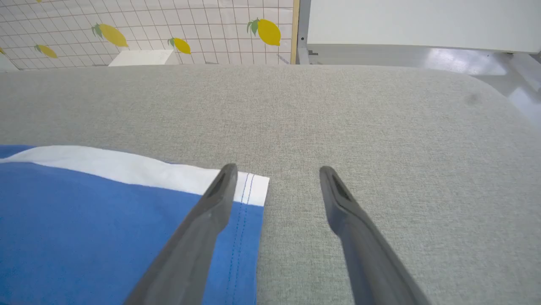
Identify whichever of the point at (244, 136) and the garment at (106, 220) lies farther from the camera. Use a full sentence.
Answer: Comparing how far the point at (244, 136) and the garment at (106, 220) are from the camera, the farther is the point at (244, 136).
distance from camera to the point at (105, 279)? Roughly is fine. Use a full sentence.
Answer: The photo places the point at (105, 279) at a depth of 136 mm.
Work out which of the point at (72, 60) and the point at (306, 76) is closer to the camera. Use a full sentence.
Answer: From the camera's viewpoint, the closer of the point at (72, 60) and the point at (306, 76) is the point at (306, 76).
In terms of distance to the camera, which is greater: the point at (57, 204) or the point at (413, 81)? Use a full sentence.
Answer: Given the point at (57, 204) and the point at (413, 81), the farther one from the lens is the point at (413, 81).
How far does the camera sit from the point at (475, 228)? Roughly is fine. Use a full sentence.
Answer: From the lens, the point at (475, 228) is about 169 mm away.
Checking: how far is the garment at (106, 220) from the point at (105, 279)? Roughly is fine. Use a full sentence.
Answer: Taking depth into account, the garment at (106, 220) and the point at (105, 279) are 41 mm apart.
